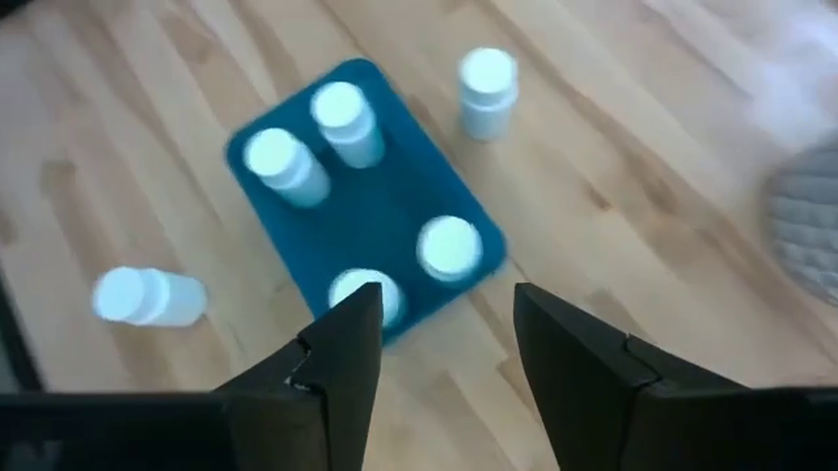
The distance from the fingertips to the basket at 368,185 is twenty-five centimetres.
